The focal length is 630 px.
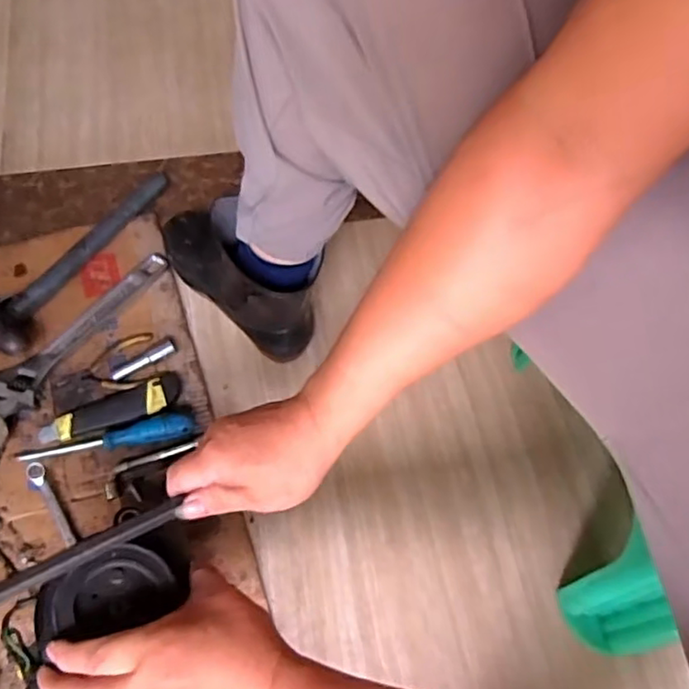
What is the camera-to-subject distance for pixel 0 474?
646mm

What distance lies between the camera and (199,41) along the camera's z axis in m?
1.034

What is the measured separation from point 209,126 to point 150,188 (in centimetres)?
17.6

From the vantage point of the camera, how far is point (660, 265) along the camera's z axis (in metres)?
0.374

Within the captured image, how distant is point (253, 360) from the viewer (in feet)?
2.457

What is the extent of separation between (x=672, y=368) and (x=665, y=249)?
6.7 cm

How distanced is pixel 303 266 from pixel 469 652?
41.2 centimetres

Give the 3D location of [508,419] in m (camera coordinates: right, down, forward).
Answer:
(0.189, 0.090, 0.767)

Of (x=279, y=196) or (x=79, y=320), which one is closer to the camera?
(x=279, y=196)

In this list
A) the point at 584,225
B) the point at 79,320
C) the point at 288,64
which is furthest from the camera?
the point at 79,320

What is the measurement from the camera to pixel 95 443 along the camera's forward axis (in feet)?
2.177

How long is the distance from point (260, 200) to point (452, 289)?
0.242 meters

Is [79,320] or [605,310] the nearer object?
[605,310]

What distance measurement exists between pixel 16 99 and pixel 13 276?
31.6cm

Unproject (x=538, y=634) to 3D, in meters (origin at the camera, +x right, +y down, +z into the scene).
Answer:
(0.187, 0.287, 0.635)

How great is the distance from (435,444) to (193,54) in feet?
2.454

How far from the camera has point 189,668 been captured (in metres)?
0.357

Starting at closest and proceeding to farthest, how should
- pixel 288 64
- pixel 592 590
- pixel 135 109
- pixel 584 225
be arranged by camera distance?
pixel 584 225 → pixel 288 64 → pixel 592 590 → pixel 135 109

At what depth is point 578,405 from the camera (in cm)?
39.4

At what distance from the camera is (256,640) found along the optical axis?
0.375 m

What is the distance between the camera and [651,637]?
0.581m

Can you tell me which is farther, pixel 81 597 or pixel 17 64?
pixel 17 64

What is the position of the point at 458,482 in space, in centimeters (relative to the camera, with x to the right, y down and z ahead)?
(12.2, 15.3, 70.6)
